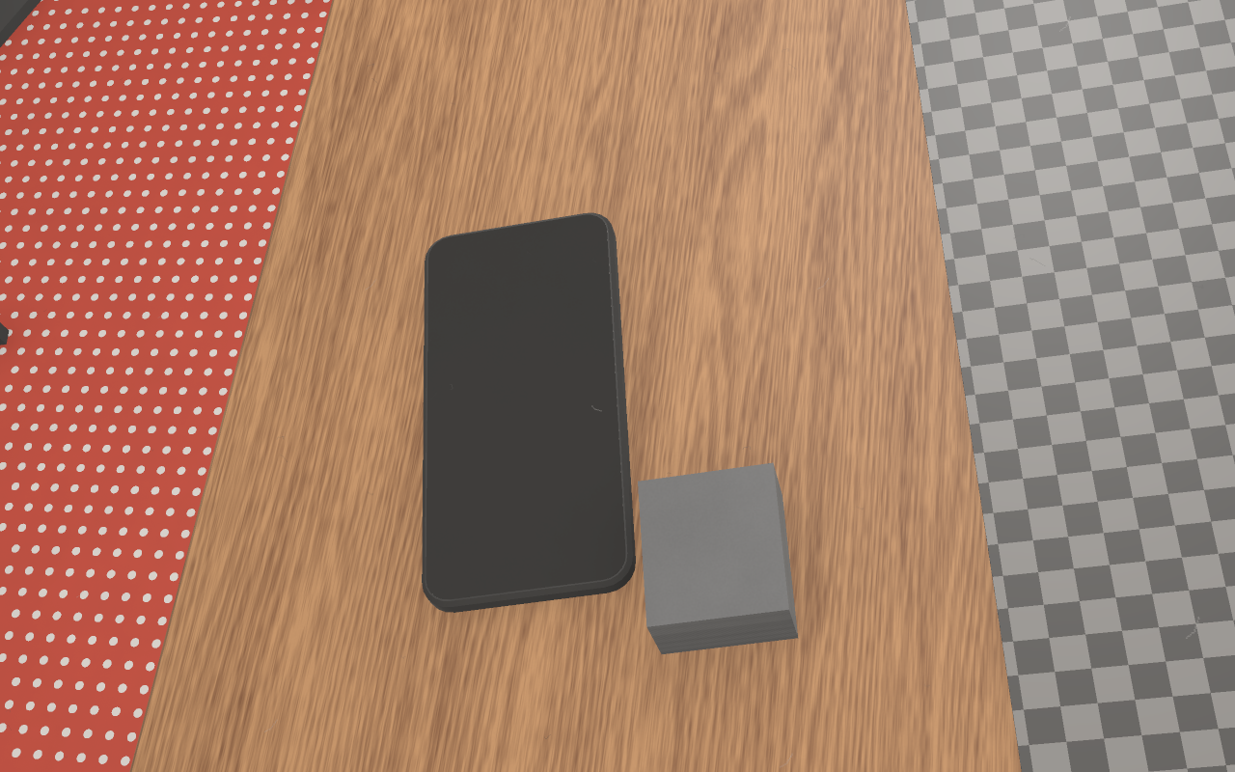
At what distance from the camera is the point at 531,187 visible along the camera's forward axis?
2.030 feet

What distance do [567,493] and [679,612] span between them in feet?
0.22

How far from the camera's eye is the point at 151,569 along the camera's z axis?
129.7cm

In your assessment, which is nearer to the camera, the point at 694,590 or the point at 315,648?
the point at 694,590

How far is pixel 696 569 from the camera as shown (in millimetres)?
503

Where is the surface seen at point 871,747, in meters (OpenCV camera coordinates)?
(0.076, 0.108, 0.491)

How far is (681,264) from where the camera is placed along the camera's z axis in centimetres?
58.8

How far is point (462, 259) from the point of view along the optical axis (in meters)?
0.60

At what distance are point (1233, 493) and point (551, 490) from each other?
21.5 cm

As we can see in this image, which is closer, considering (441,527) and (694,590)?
(694,590)

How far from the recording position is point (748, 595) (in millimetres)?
496

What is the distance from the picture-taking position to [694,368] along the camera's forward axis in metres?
0.57

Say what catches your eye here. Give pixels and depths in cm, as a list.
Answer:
- block (716,560): 50.3 cm

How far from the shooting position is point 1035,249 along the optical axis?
21.97 inches

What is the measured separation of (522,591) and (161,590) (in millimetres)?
829

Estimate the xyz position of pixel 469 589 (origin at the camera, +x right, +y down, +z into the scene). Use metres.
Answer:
(-0.048, 0.066, 0.535)

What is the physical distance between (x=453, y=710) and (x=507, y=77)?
257 mm

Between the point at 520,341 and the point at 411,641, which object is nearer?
the point at 411,641
